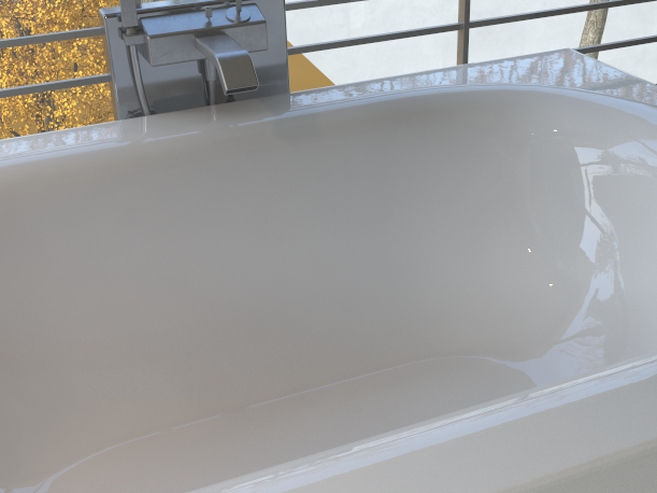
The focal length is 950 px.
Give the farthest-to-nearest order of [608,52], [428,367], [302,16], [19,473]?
1. [608,52]
2. [302,16]
3. [428,367]
4. [19,473]

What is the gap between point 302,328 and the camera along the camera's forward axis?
2.01 metres

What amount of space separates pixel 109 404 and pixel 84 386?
0.19 feet

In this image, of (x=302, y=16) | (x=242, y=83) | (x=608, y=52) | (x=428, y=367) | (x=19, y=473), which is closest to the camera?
(x=19, y=473)

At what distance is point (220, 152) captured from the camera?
196 cm

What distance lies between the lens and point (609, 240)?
200cm

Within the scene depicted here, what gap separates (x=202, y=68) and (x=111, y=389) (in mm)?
729

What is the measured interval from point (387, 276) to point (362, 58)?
243cm

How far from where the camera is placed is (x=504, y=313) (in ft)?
6.83

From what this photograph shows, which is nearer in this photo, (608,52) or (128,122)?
(128,122)

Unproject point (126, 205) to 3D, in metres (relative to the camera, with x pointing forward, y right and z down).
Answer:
(1.90, -0.40, -0.08)

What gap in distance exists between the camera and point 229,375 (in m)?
1.94

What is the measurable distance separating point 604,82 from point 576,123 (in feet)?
0.56

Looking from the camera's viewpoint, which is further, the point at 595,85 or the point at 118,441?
the point at 595,85

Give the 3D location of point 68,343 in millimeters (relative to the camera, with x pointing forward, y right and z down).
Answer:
(1865, -508, 190)

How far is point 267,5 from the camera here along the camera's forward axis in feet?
6.92

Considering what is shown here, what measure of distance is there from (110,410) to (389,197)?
2.44 ft

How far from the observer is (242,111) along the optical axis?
2.06m

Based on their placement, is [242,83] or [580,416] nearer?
[580,416]

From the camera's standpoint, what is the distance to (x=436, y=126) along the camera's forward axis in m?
2.11

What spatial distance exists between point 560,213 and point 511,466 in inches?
44.8

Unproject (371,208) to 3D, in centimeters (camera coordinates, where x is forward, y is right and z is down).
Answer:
(209, 9, -8)

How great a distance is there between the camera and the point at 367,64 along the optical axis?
4356 millimetres
